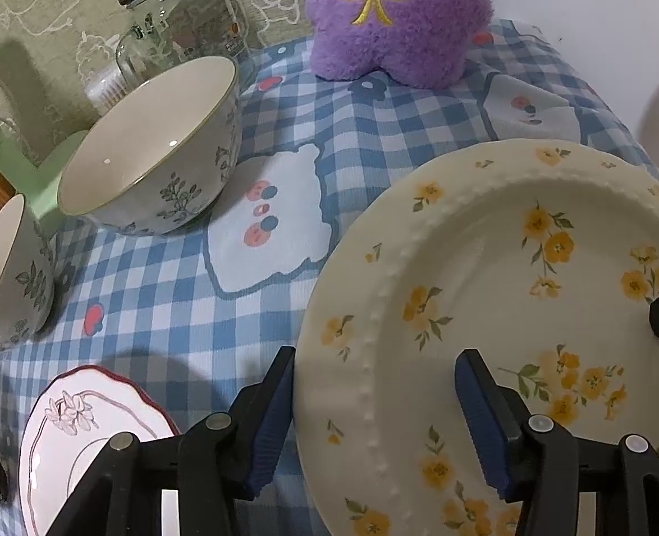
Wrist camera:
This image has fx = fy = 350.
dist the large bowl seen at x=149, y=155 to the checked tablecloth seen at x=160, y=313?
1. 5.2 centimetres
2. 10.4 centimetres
2
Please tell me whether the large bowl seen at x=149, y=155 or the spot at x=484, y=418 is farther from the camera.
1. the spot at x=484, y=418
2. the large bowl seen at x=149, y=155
2
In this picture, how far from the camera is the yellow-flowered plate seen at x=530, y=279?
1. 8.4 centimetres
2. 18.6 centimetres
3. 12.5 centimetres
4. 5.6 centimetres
3
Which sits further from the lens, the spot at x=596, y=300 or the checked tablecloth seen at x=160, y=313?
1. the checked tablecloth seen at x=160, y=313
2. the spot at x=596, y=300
1
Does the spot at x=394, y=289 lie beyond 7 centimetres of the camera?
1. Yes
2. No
1
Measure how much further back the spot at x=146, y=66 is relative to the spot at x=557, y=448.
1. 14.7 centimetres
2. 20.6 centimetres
1
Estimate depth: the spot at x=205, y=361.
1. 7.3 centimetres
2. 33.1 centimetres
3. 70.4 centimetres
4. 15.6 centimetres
4
